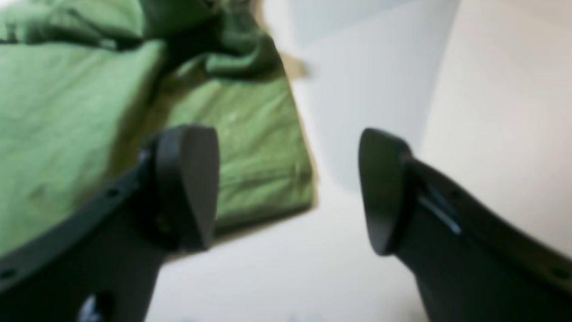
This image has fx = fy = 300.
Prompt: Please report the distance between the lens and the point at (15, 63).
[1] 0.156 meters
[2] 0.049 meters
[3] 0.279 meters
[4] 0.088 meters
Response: 3

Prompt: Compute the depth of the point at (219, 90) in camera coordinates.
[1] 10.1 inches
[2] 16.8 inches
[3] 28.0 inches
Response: 1

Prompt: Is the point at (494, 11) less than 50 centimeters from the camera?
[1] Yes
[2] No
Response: 1

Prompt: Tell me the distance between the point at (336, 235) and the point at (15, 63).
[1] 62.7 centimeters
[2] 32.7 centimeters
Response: 2

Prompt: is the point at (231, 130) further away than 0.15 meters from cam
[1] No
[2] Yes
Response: 2

